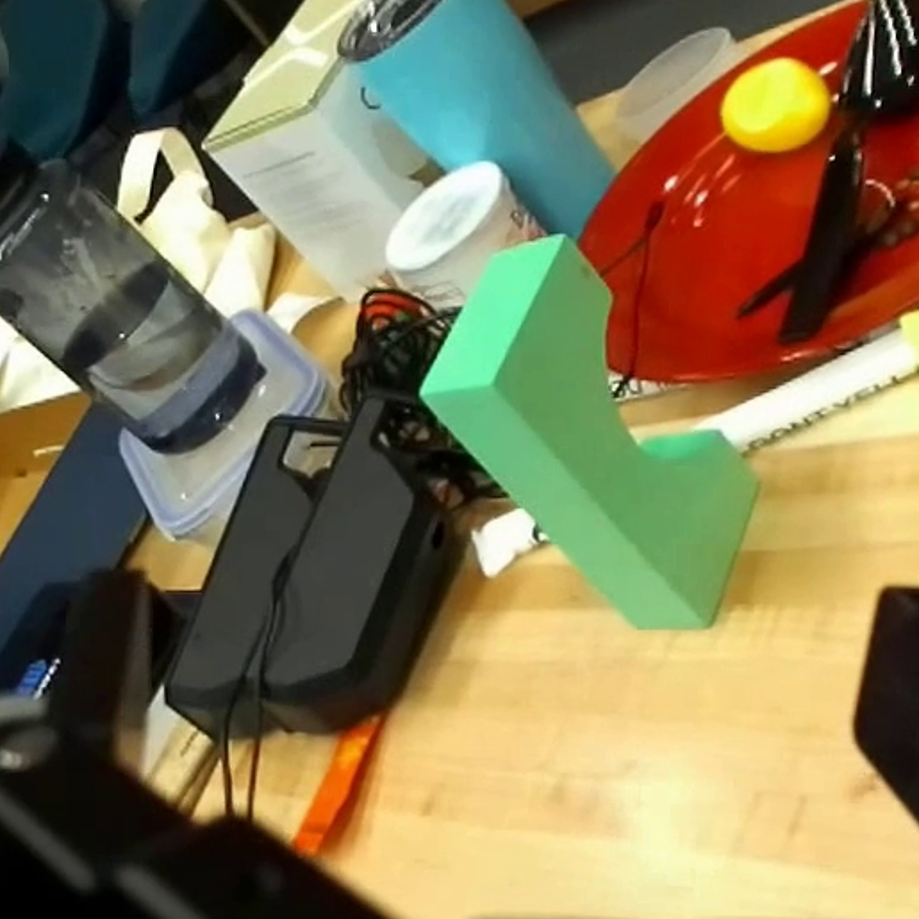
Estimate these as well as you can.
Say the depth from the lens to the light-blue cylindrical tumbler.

71.7 cm

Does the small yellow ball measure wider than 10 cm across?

no

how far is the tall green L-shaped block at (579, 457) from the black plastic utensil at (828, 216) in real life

20.5 cm

